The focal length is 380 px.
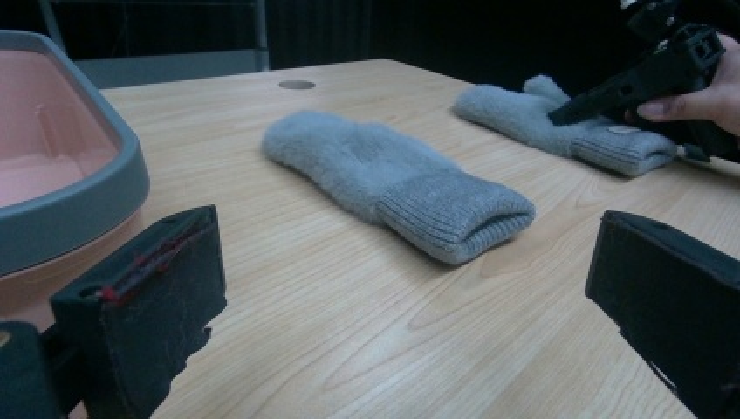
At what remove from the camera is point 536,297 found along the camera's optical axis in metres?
0.202

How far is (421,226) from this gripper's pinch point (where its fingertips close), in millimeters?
103

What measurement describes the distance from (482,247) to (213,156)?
0.232 meters

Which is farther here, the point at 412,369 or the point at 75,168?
the point at 75,168

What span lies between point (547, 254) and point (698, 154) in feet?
0.968

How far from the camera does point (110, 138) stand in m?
0.145

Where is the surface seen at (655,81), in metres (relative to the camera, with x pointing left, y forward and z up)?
(-0.246, 0.324, 0.111)

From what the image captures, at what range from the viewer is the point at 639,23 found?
33.0cm

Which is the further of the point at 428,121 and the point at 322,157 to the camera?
the point at 428,121

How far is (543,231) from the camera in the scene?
0.848ft

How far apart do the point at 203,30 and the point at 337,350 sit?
1887 millimetres

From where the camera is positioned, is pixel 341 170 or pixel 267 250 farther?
pixel 341 170

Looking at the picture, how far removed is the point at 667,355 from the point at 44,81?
36.1 cm

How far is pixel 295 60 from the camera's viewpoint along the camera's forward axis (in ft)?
6.232

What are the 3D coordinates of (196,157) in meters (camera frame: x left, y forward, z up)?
(0.146, 0.317, 0.043)

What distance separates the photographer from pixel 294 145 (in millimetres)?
291

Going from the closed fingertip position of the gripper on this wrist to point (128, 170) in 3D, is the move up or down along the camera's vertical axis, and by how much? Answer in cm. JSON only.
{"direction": "up", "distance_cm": 1.9}

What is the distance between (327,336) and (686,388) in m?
0.132

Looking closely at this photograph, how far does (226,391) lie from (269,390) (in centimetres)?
1.7

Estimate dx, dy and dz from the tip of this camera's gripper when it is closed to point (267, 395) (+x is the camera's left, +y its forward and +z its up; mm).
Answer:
(50, 34, -65)

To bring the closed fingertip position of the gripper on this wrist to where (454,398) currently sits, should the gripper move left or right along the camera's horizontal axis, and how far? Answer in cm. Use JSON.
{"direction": "right", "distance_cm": 2.4}

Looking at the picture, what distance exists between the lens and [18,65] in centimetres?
25.7

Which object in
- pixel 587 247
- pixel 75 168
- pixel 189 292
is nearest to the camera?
pixel 189 292

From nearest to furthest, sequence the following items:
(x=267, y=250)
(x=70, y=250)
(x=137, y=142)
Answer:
(x=70, y=250) → (x=137, y=142) → (x=267, y=250)

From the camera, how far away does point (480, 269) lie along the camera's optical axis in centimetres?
21.9

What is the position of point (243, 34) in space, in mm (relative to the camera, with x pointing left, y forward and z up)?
(590, 1754, 818)

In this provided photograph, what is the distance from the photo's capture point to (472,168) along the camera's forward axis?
338 mm
